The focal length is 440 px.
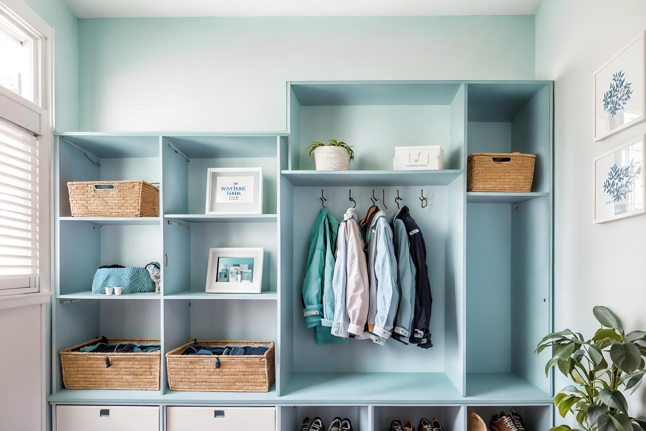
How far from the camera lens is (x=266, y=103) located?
2.84 m

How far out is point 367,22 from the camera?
2.85m

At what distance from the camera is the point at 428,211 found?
281cm

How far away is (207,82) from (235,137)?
2.16 feet

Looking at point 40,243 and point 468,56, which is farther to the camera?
point 468,56

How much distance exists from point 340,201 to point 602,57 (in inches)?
61.5

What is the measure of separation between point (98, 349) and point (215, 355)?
29.2 inches

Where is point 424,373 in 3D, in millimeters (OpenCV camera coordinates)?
(640, 997, 2789)

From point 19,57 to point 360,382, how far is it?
2.63 metres

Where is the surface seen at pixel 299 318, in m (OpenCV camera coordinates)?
(-0.15, 0.66, 2.81)

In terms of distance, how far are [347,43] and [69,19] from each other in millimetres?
1763

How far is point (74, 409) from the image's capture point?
7.75ft

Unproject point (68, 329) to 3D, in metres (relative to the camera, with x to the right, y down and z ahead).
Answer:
(-1.47, 0.66, 2.55)

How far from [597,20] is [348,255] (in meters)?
1.64

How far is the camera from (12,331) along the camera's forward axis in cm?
212

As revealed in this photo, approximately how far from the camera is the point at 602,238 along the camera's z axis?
1.94m

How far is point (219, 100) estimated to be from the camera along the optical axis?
9.39ft

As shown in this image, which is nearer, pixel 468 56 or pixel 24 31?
pixel 24 31

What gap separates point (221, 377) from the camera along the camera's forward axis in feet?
7.91

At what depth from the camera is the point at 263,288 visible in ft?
9.08

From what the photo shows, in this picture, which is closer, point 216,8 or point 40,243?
point 40,243
